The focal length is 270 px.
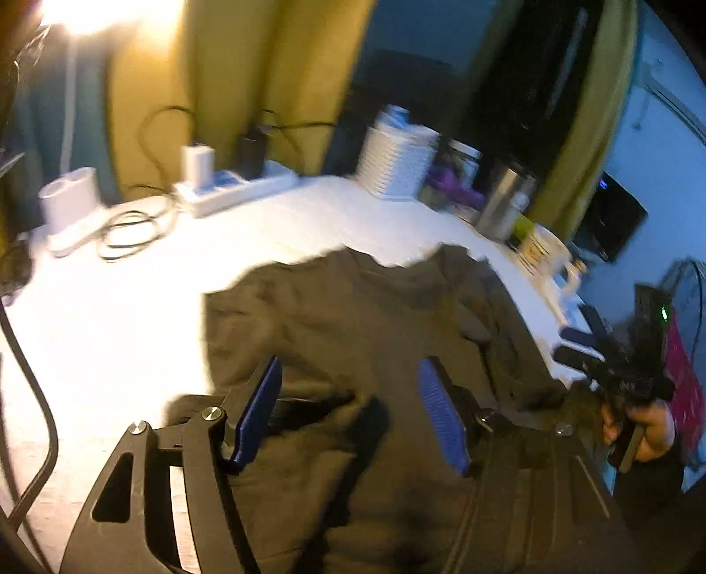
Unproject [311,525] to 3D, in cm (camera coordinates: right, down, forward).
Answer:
(-2.4, 13.3, 11.3)

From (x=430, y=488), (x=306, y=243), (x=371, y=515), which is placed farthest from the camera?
(x=306, y=243)

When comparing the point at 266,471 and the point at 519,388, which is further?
the point at 519,388

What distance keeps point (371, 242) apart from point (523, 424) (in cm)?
29.1

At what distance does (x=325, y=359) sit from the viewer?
0.703 ft

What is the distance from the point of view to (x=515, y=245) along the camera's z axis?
493 millimetres

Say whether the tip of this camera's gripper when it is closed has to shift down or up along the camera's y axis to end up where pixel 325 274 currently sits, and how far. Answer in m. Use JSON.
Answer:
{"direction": "up", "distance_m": 0.055}

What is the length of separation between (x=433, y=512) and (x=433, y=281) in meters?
0.238

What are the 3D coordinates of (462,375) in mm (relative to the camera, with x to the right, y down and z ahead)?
(103, 78, 235)

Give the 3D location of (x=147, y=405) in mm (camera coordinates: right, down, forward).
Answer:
(-151, 82, 145)

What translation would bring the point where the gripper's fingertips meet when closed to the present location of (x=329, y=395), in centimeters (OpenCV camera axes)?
(-1.6, 3.8, 5.3)

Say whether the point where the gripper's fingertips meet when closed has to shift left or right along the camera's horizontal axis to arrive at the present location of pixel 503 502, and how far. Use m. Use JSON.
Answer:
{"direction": "right", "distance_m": 0.034}

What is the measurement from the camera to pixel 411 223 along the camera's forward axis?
425mm

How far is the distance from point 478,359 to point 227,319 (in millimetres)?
231

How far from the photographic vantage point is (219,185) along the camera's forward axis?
0.326 meters

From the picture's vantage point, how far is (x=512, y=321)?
0.997ft

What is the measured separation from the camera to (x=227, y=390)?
0.165 metres

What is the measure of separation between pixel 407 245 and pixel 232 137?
1.010 feet

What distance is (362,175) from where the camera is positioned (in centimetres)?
48.2

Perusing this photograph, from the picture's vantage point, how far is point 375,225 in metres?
0.394

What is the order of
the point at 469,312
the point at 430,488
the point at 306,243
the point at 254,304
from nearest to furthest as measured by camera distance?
the point at 430,488 → the point at 254,304 → the point at 469,312 → the point at 306,243

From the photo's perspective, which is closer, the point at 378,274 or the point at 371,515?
the point at 371,515

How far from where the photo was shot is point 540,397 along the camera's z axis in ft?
0.738

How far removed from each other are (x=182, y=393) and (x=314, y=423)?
10.2 centimetres

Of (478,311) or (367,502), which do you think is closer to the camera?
(367,502)

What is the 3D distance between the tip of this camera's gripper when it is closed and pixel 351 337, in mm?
105

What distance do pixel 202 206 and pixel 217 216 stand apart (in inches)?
0.99
